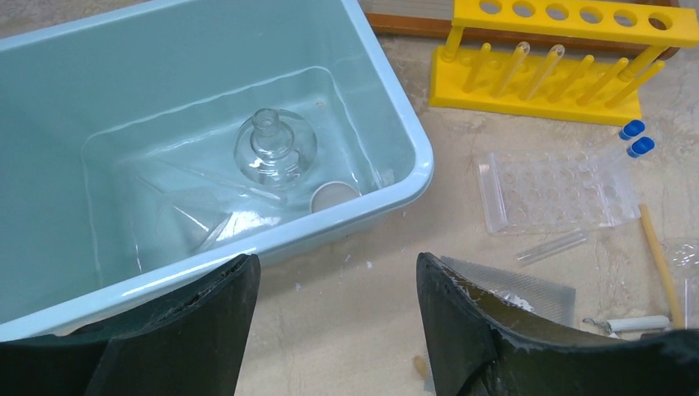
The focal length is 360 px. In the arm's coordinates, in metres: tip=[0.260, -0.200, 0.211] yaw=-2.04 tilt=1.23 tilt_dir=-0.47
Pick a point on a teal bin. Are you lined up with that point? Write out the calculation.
Teal bin: at (137, 82)
Going straight down, the gripper lands at: (342, 306)
Error right in the picture ≈ -0.182 m
Error up in the picture ≈ 0.178 m
Picture right, in the arm's axes = (cos(yaw), sin(yaw)) = (cos(-2.04), sin(-2.04)) = (-0.452, -0.892)
Picture up, in the arm's axes = (-sin(yaw), cos(yaw)) = (0.892, -0.452)
Move = error right × picture right + error up × picture up = -0.182 × (-0.452, -0.892) + 0.178 × (0.892, -0.452) = (0.241, 0.082) m
New position = tip + move = (0.260, -0.200) + (0.241, 0.082) = (0.501, -0.118) m
Distance to move = √(0.241² + 0.082²) = 0.255 m
Lined up (within 0.02 m)? 0.255 ≥ 0.02, so no
